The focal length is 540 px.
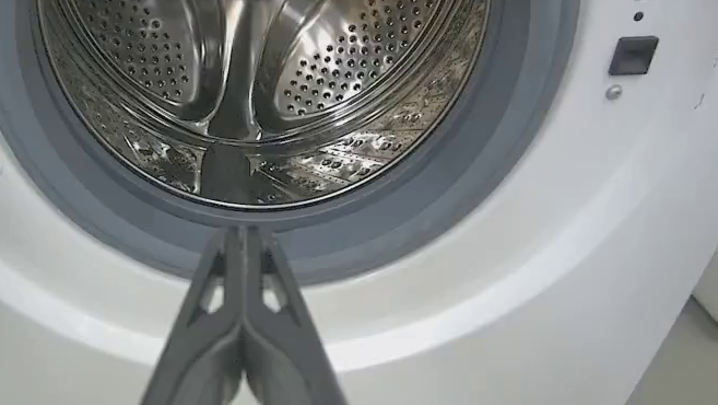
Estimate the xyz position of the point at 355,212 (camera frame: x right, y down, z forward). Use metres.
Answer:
(-0.005, 0.009, 0.432)

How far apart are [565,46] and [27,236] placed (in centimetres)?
36.4

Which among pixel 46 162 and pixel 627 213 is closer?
pixel 46 162

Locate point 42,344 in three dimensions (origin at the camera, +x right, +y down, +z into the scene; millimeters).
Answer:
(-243, 110, 374)

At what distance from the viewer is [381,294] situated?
0.425m

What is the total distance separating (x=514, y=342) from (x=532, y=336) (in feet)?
0.047

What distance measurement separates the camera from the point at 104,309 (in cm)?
38.9

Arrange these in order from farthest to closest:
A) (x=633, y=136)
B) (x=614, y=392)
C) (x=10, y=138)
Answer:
(x=614, y=392) > (x=633, y=136) > (x=10, y=138)

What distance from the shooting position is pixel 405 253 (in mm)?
401

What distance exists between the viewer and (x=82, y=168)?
1.129ft

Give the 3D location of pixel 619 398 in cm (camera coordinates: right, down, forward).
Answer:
(22.7, 17.5, 51.9)

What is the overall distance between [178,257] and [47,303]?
0.110 metres

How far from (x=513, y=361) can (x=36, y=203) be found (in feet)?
1.266

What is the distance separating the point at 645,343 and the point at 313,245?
0.920ft

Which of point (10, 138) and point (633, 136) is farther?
point (633, 136)

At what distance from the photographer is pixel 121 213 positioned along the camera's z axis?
350 millimetres

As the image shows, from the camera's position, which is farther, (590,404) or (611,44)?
(590,404)

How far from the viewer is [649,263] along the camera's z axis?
1.363ft

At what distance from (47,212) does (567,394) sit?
455mm

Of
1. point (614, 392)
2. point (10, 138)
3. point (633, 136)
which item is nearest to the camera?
point (10, 138)

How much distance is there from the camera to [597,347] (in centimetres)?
46.6

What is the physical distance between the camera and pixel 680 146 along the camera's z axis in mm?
359

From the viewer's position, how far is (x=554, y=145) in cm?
36.9
